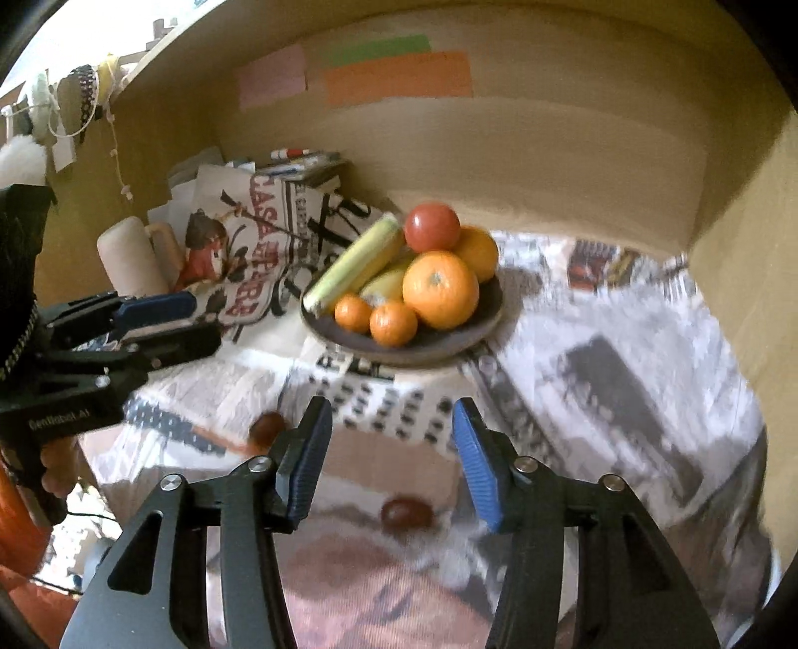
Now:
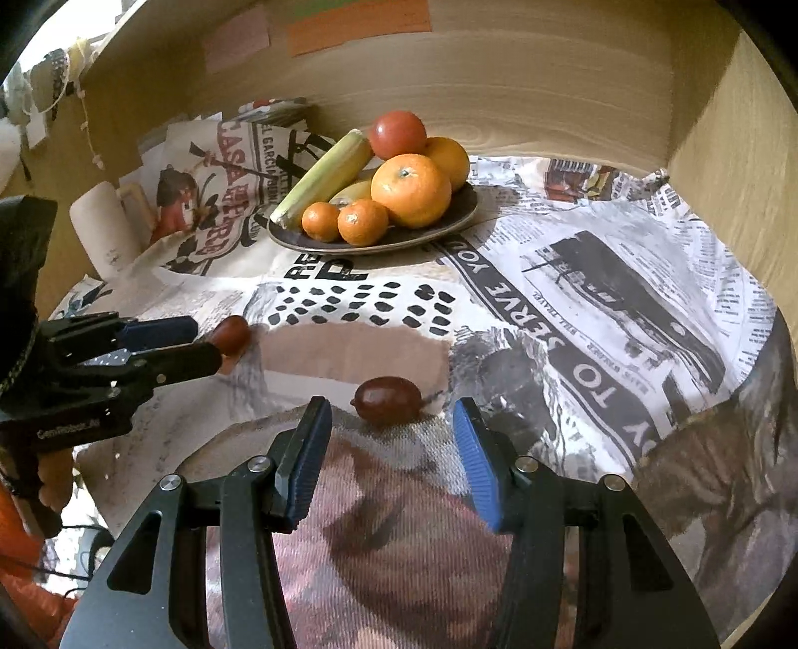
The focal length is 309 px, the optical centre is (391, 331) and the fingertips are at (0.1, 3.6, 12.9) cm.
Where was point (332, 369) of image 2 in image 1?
[359, 477]
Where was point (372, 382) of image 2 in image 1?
[395, 501]
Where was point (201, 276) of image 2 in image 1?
[232, 343]
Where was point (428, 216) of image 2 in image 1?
[455, 322]
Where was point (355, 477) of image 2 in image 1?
[377, 570]
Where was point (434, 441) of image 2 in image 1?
[439, 546]
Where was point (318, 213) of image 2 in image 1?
[351, 311]
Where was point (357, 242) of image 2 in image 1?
[386, 345]
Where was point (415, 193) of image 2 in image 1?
[445, 301]
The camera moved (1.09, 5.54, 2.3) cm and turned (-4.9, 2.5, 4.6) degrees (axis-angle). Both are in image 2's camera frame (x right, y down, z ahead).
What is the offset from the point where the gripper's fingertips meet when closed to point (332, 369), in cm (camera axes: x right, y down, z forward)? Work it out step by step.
Match in image 1: (359, 477)
Lens distortion: too large to triangulate
Depth ≈ 15.5 cm
Right of the camera = (x - centre x) * depth / focal length = (332 - 391) * 15.5 / 309 = -3.0 cm
Down from the camera = (y - centre y) * depth / focal length = (369 - 331) * 15.5 / 309 = 1.9 cm
Offset = (right, down, depth) - fingertips = (-3.0, 1.9, 15.5) - (0.1, 3.6, 12.9) = (-3.1, -1.7, 2.6) cm
Between the fingers? no
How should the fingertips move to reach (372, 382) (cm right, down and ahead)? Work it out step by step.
Match in image 1: (395, 501)
Lens distortion: too large to triangulate
Depth ≈ 12.9 cm
Right of the camera = (x - centre x) * depth / focal length = (372 - 391) * 12.9 / 309 = -0.8 cm
Down from the camera = (y - centre y) * depth / focal length = (382 - 331) * 12.9 / 309 = 2.1 cm
Offset = (right, down, depth) - fingertips = (-0.8, 2.1, 12.9) - (0.1, 3.6, 12.9) = (-0.9, -1.5, 0.0) cm
Between the fingers? maybe
